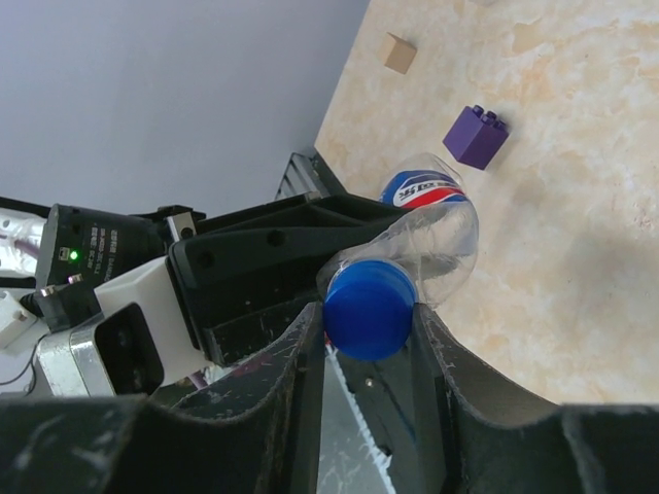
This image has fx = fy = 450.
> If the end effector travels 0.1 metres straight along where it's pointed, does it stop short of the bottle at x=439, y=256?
no
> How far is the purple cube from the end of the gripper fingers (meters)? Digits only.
0.256
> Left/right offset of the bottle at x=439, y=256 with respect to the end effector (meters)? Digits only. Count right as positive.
0.028
